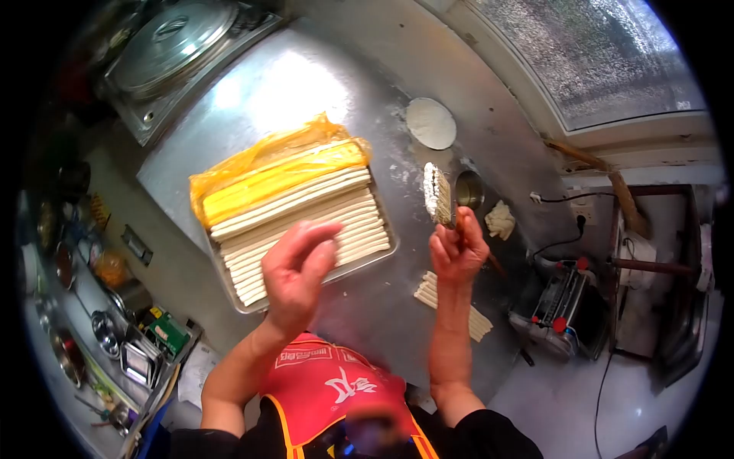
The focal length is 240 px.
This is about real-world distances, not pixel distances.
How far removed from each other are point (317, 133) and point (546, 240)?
0.99 meters

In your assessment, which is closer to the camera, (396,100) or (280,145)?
(280,145)

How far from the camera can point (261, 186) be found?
1.680ft

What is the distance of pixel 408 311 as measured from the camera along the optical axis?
720 millimetres

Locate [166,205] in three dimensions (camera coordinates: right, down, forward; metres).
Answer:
(-0.606, -0.094, 0.475)

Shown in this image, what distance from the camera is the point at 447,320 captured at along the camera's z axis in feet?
1.22

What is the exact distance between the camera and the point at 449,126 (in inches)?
26.00

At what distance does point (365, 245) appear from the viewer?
642 mm

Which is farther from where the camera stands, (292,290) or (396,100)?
(396,100)

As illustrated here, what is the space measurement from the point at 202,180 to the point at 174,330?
102.0cm

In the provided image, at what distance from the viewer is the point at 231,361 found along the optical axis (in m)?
0.24

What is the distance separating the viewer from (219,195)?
48.5 centimetres

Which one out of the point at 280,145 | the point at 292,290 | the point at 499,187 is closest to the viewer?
the point at 292,290

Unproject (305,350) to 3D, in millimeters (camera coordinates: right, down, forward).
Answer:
(-157, 259, 475)

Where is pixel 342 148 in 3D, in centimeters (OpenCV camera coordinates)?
(-8.2, -22.9, 57.0)

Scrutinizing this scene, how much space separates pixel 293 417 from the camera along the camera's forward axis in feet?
0.80

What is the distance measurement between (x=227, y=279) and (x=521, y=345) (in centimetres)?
131.9

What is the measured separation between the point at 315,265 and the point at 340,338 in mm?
539

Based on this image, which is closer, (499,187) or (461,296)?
(461,296)

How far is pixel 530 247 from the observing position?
3.009ft

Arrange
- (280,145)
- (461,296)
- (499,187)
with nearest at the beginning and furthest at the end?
(461,296), (280,145), (499,187)

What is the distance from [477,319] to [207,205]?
978 mm

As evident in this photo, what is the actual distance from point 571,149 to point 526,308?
75.8cm
